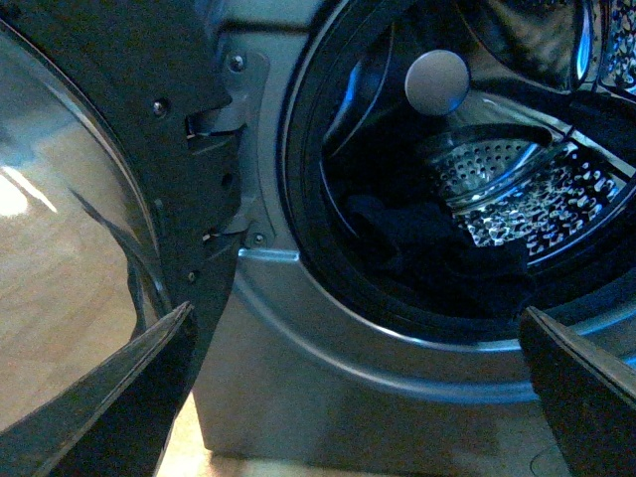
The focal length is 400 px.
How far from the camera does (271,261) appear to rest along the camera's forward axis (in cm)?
35.3

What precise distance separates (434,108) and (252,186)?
500 millimetres

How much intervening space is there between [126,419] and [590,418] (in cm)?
8.7

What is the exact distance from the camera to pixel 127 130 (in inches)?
7.83

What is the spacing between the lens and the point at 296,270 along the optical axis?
1.173ft

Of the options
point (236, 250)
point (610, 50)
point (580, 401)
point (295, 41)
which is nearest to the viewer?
point (580, 401)

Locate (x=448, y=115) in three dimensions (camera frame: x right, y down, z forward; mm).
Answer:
(237, -231, 712)

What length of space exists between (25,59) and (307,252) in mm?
254

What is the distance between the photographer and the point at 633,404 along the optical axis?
0.07 meters

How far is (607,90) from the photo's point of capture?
0.60 m

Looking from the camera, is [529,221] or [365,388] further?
[529,221]

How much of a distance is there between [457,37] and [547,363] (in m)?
0.68

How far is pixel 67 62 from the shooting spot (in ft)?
0.54

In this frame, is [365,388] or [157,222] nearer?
[157,222]

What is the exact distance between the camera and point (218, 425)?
0.50m

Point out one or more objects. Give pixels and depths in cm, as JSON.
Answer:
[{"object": "swung-out door", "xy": [104, 70], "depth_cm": 17.9}]

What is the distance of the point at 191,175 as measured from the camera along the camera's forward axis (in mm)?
247

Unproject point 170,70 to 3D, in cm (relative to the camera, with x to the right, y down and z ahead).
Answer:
(-8.0, -9.4, 21.4)
